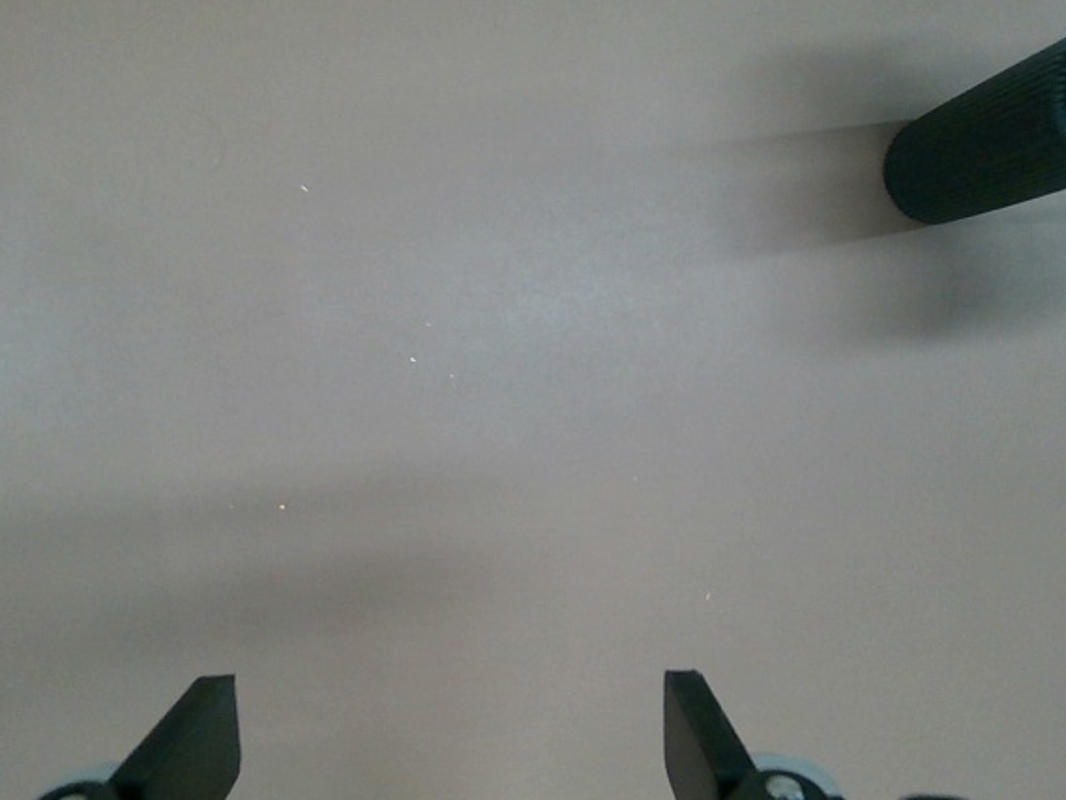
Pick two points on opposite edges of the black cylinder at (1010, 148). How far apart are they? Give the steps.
True size ~ 9.1 cm
Opposite edges: (978, 84), (1034, 196)
Size in pixels = sqrt((1034 - 978)**2 + (196 - 84)**2) = 125 px
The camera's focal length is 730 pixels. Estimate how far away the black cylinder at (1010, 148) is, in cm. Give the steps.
Depth = focal length * true size / size in pixels = 730 * 9.1 / 125 = 53.1 cm
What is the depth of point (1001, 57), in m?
0.629
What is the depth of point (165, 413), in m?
0.624
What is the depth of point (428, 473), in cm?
63.9
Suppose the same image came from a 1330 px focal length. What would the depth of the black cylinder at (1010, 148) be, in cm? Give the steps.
Depth = focal length * true size / size in pixels = 1330 * 9.1 / 125 = 96.8 cm
